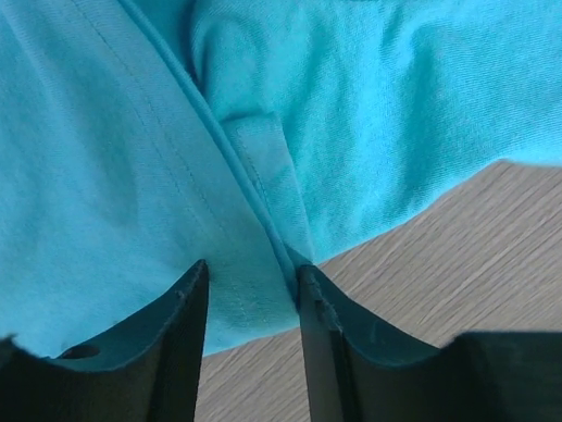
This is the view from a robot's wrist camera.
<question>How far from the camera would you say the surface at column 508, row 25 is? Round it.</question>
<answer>13 cm</answer>
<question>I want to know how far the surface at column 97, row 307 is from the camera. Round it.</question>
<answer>17 cm</answer>
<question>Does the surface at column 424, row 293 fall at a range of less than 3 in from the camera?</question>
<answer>No</answer>
